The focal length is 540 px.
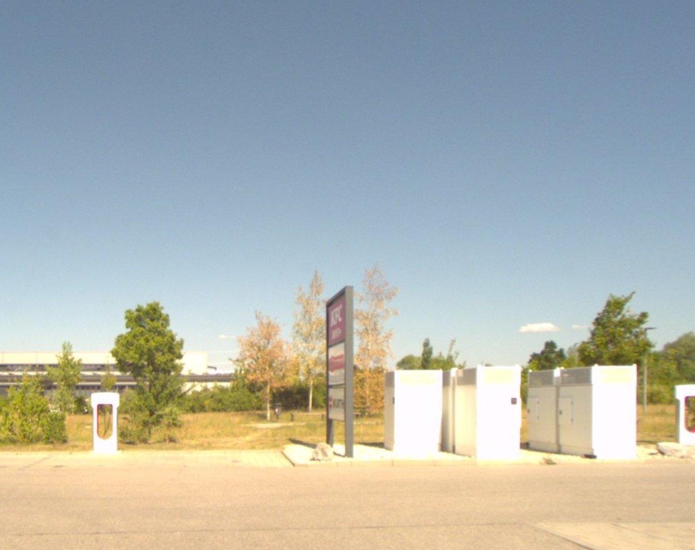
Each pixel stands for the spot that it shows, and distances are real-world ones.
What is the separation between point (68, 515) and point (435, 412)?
10.9 meters

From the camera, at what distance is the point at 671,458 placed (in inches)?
591

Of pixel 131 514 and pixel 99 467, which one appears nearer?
pixel 131 514

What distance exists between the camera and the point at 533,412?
1692 centimetres

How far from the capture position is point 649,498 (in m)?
9.47

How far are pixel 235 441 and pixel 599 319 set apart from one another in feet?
60.8

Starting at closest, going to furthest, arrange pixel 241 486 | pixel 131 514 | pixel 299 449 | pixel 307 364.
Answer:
pixel 131 514
pixel 241 486
pixel 299 449
pixel 307 364

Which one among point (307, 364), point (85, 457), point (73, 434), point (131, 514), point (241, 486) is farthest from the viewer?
point (307, 364)

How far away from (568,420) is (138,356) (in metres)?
14.2

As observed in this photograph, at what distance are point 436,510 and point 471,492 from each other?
1.92 meters

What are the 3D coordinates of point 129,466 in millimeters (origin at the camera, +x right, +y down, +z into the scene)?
(-5608, 4797, 12708)

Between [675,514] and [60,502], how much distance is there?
8934 mm

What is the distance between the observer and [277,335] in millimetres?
32528

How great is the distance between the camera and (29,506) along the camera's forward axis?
23.2 feet

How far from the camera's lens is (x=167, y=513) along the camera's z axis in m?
7.01

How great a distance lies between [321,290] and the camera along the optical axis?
35628 millimetres

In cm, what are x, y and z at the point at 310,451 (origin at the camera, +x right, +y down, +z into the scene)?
(-104, 505, 1556)

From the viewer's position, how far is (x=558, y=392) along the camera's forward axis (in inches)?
634

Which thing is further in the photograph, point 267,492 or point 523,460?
point 523,460

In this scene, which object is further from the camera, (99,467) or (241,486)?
(99,467)

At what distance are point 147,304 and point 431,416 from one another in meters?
12.1

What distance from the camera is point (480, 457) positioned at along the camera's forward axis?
13.8 m

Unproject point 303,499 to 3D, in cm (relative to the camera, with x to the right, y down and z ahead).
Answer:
(-67, 358, 847)
